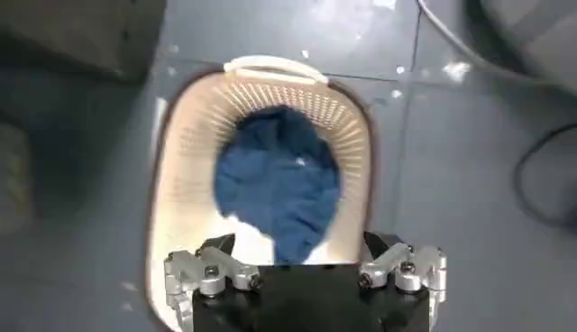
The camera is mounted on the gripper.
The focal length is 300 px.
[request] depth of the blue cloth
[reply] 44.6 cm
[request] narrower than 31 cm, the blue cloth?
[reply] yep
